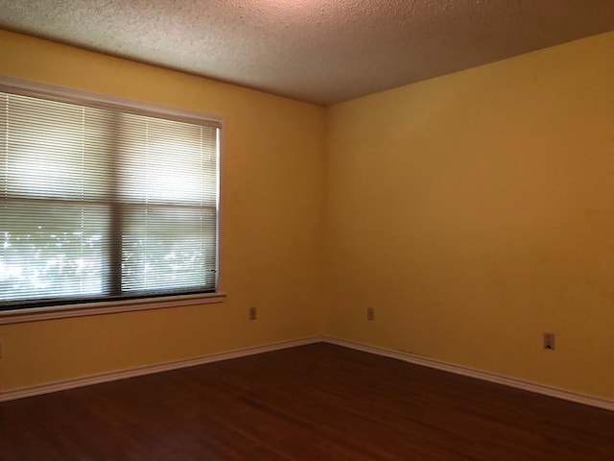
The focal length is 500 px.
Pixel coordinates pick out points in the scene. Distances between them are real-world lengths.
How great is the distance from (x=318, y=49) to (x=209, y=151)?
1329mm

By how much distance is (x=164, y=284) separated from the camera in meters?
4.06

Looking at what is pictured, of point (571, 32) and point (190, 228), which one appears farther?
point (190, 228)

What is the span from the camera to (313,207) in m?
5.09

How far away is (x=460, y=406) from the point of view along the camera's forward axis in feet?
10.6

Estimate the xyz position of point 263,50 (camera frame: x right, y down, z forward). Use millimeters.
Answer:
(-312, -1287, 3598)

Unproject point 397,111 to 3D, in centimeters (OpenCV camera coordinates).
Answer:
(81, -106, 450)

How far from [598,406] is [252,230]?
296cm

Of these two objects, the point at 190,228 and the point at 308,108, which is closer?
the point at 190,228

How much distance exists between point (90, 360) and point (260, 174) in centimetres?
211

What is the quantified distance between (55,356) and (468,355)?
10.00 feet

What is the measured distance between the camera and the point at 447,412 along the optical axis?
3.11 metres

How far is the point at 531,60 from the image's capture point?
3.61 m

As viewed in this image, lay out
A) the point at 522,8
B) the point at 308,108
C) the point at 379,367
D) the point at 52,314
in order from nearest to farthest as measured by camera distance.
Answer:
1. the point at 522,8
2. the point at 52,314
3. the point at 379,367
4. the point at 308,108

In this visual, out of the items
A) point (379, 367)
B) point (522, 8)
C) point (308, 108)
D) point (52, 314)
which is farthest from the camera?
point (308, 108)

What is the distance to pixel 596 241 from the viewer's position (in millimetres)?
3279

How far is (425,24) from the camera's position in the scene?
313 cm

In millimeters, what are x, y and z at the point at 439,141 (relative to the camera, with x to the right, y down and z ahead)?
(1103, -736, 4172)

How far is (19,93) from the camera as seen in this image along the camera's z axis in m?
3.33

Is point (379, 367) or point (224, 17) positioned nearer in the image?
point (224, 17)

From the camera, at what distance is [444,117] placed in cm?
414

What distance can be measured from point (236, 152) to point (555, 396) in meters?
3.14

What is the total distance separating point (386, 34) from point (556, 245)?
1841 mm
